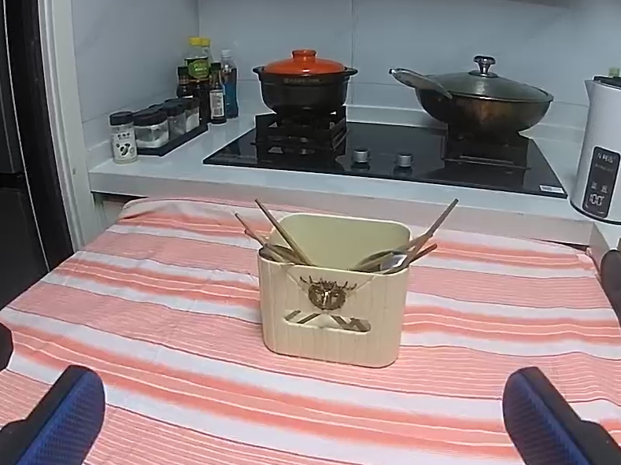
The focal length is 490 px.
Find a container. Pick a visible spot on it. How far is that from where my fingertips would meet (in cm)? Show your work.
Where the fingertips would meet: at (305, 358), depth ≈ 12.9 cm
Container: at (325, 311), depth ≈ 50.9 cm
Forward = object depth - fingertip depth = 50.9 - 12.9 = 38.0 cm
Right of the fingertips ≈ 2.4 cm
Down from the fingertips ≈ 5.5 cm
Distance = √(forward² + right² + down²) = √(38.0² + 2.4² + 5.5²) = 38.5 cm
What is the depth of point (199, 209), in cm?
89.1
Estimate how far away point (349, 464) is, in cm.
40.4
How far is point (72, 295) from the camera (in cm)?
65.2
